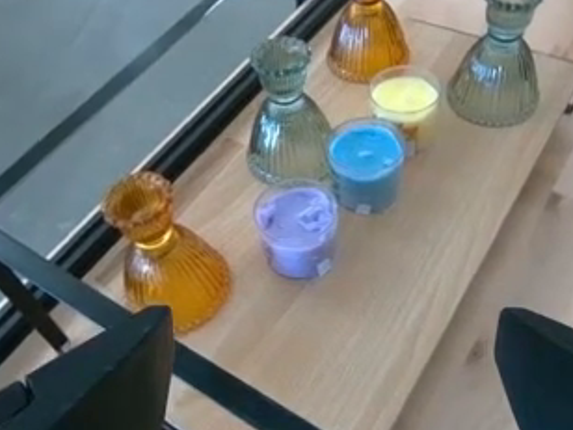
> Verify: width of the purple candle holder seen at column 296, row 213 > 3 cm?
Yes
